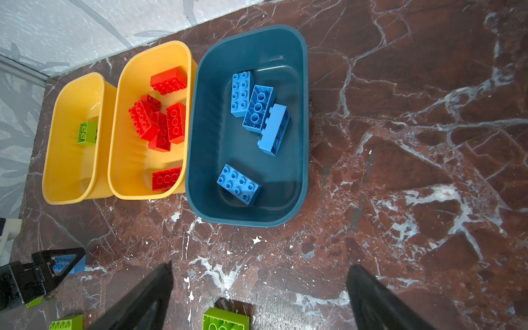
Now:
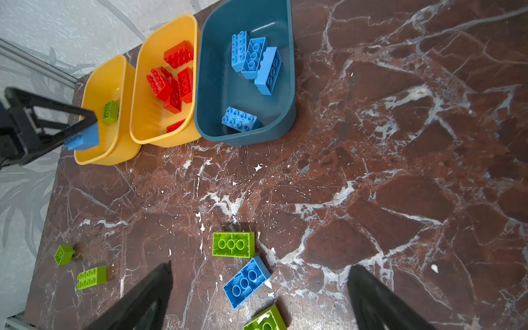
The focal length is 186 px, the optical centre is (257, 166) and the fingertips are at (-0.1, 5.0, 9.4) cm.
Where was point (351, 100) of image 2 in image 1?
[366, 183]
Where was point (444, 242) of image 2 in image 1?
out of view
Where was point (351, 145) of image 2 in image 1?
[363, 239]
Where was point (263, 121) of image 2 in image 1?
[264, 188]
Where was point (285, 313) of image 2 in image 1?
out of view
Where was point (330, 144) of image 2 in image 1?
[339, 232]
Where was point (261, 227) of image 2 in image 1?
[257, 311]
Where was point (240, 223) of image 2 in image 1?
[234, 301]
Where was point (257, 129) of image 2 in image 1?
[261, 216]
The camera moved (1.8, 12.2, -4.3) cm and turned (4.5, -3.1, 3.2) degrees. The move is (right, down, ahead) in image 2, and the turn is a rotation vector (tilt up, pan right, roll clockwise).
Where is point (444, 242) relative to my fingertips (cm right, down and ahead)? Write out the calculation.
In image 1: out of view, so can't triangulate
Depth ≈ 20.3 cm
Right of the camera ≈ 20.6 cm
Down from the camera ≈ 7.8 cm
From the fingertips = (right, down, depth) − fingertips = (20.6, 7.8, 20.3) − (-0.1, 5.0, 9.4) = (20.7, 2.8, 10.9) cm
Between the fingers? no
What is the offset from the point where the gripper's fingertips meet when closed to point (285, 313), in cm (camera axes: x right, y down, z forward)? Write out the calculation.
In image 1: out of view, so can't triangulate
Depth ≈ 25.1 cm
Right of the camera ≈ 3.8 cm
Down from the camera ≈ 18.7 cm
From the fingertips = (right, down, depth) − fingertips = (3.8, 18.7, 25.1) − (-0.1, 5.0, 9.4) = (3.9, 13.7, 15.7) cm
Between the fingers? no
